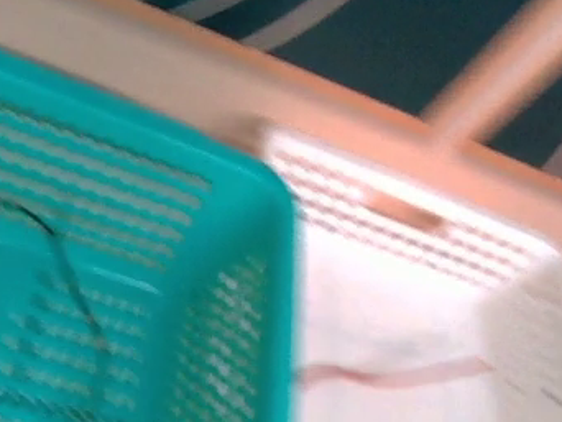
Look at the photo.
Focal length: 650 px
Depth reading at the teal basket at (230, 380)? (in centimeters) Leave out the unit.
31.3

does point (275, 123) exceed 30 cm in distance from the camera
Yes

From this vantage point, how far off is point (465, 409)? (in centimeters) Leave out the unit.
47.9

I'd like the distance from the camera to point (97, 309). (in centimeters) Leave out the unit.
37.5

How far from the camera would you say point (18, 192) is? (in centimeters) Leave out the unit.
35.7

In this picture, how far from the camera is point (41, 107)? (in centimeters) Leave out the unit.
32.6

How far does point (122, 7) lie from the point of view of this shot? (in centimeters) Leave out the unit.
38.5

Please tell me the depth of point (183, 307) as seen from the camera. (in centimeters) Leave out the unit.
38.7

